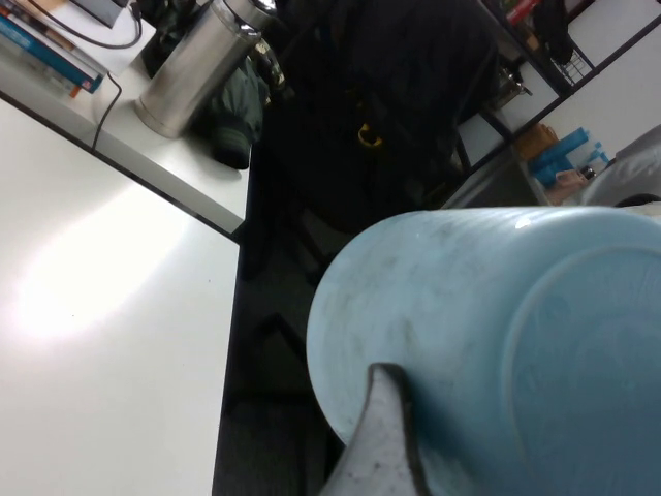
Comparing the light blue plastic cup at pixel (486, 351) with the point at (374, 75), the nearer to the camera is the light blue plastic cup at pixel (486, 351).
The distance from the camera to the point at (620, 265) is 115mm.
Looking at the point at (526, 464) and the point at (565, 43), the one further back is the point at (565, 43).
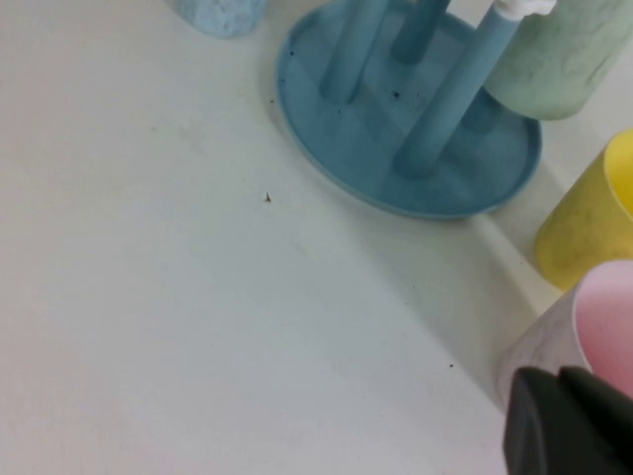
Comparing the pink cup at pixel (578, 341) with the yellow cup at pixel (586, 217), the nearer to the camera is the pink cup.
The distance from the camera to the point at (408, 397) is 302mm.
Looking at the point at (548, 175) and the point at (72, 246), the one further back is the point at (548, 175).
